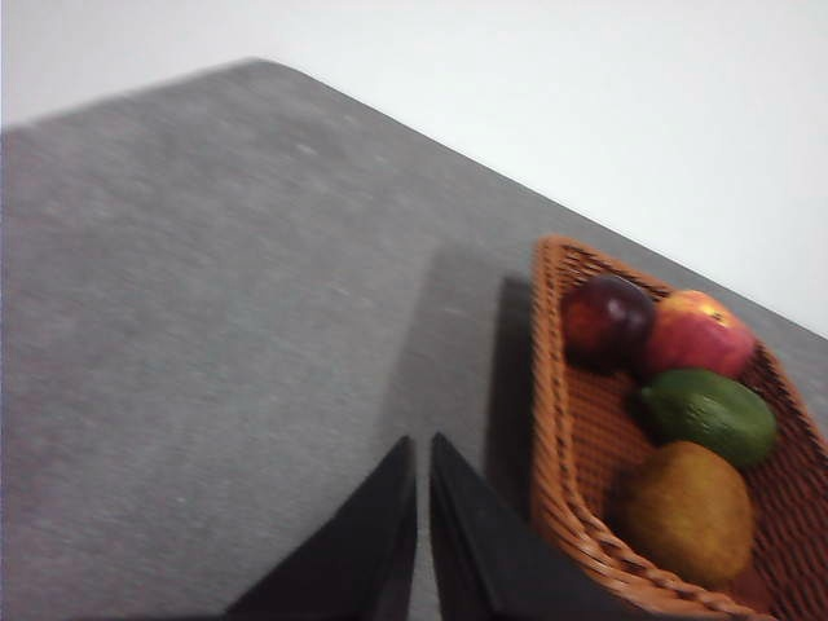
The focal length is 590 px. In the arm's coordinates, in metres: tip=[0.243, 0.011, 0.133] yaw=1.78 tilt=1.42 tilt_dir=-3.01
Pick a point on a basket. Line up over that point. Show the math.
Basket: pixel (569, 480)
Going straight down, the gripper lands: below the image
Error right in the image: about 0.083 m
Error up in the image: about 0.069 m
Image right, in the arm's axes = (cos(yaw), sin(yaw)) = (cos(1.78), sin(1.78)) = (-0.208, 0.978)
Image up, in the arm's axes = (-sin(yaw), cos(yaw)) = (-0.978, -0.208)
Move = error right * image right + error up * image up = 0.083 * (-0.208, 0.978) + 0.069 * (-0.978, -0.208) = (-0.085, 0.067) m
New position = tip + move = (0.243, 0.011) + (-0.085, 0.067) = (0.158, 0.078) m
Length of the move = sqrt((-0.085)^2 + 0.067^2) = 0.108 m
Lined up before the move (within 0.02 m)? 0.108 >= 0.02, so no
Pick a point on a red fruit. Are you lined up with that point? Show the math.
Red fruit: pixel (697, 331)
Going straight down, the gripper lands: below the image
Error right in the image: about 0.209 m
Error up in the image: about 0.230 m
Image right, in the arm's axes = (cos(yaw), sin(yaw)) = (cos(1.78), sin(1.78)) = (-0.208, 0.978)
Image up, in the arm's axes = (-sin(yaw), cos(yaw)) = (-0.978, -0.208)
Move = error right * image right + error up * image up = 0.209 * (-0.208, 0.978) + 0.230 * (-0.978, -0.208) = (-0.268, 0.157) m
New position = tip + move = (0.243, 0.011) + (-0.268, 0.157) = (-0.025, 0.168) m
Length of the move = sqrt((-0.268)^2 + 0.157^2) = 0.311 m
Lined up (within 0.02 m)? 0.311 >= 0.02, so no
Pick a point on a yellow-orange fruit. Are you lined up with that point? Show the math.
Yellow-orange fruit: pixel (686, 511)
Going straight down, the gripper lands: below the image
Error right in the image: about 0.152 m
Error up in the image: about 0.087 m
Image right, in the arm's axes = (cos(yaw), sin(yaw)) = (cos(1.78), sin(1.78)) = (-0.208, 0.978)
Image up, in the arm's axes = (-sin(yaw), cos(yaw)) = (-0.978, -0.208)
Move = error right * image right + error up * image up = 0.152 * (-0.208, 0.978) + 0.087 * (-0.978, -0.208) = (-0.117, 0.131) m
New position = tip + move = (0.243, 0.011) + (-0.117, 0.131) = (0.126, 0.142) m
Length of the move = sqrt((-0.117)^2 + 0.131^2) = 0.176 m
Lined up (within 0.02 m)? 0.176 >= 0.02, so no
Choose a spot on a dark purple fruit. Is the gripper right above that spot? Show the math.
Dark purple fruit: pixel (607, 320)
Going straight down, the gripper lands: below the image
Error right in the image: about 0.148 m
Error up in the image: about 0.225 m
Image right, in the arm's axes = (cos(yaw), sin(yaw)) = (cos(1.78), sin(1.78)) = (-0.208, 0.978)
Image up, in the arm's axes = (-sin(yaw), cos(yaw)) = (-0.978, -0.208)
Move = error right * image right + error up * image up = 0.148 * (-0.208, 0.978) + 0.225 * (-0.978, -0.208) = (-0.251, 0.098) m
New position = tip + move = (0.243, 0.011) + (-0.251, 0.098) = (-0.008, 0.109) m
Length of the move = sqrt((-0.251)^2 + 0.098^2) = 0.269 m
Lined up (within 0.02 m)? 0.269 >= 0.02, so no
